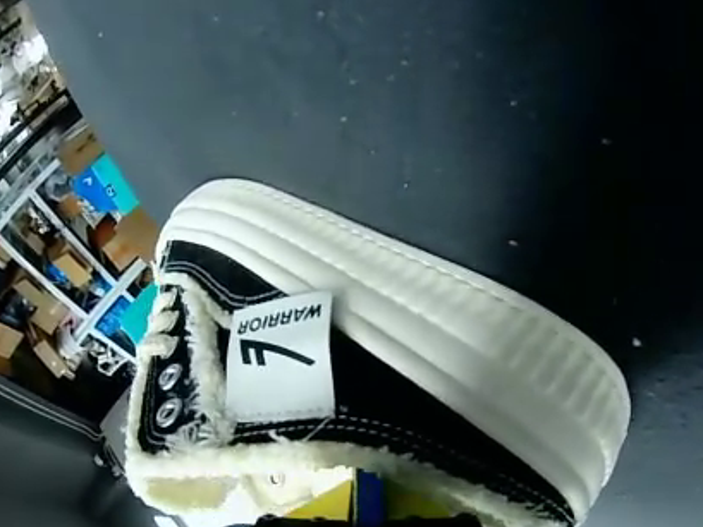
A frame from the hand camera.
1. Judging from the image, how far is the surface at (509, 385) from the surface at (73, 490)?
4118 mm
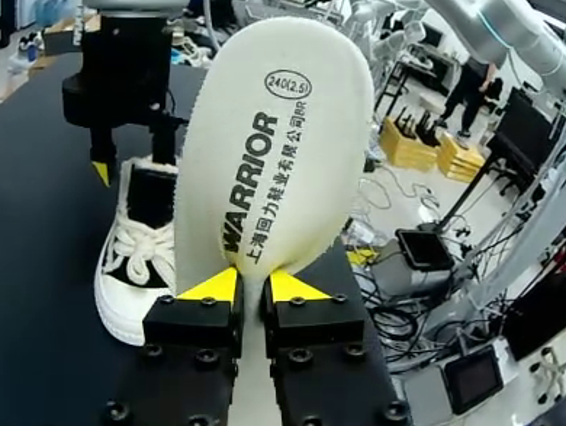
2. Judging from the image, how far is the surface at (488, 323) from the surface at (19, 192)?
1436 mm
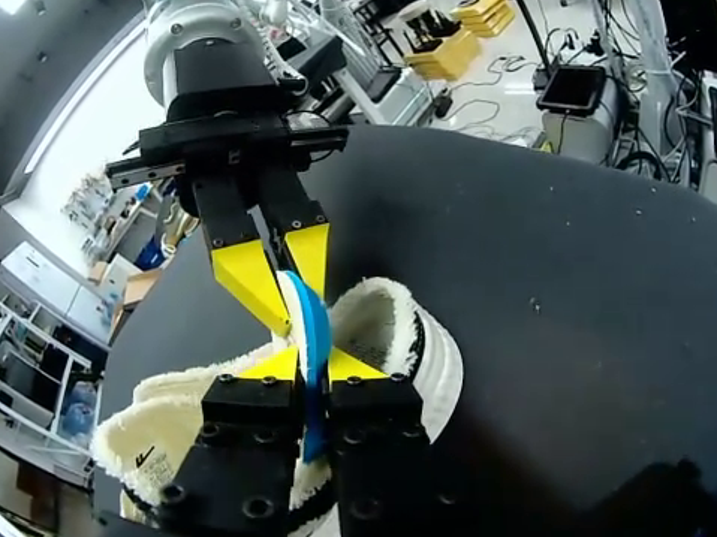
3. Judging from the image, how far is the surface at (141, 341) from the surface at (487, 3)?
2857 mm
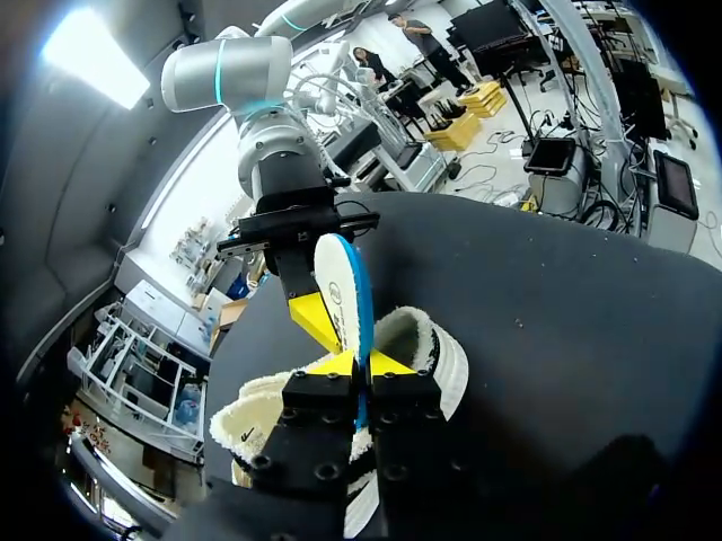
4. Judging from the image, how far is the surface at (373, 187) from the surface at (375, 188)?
14 mm
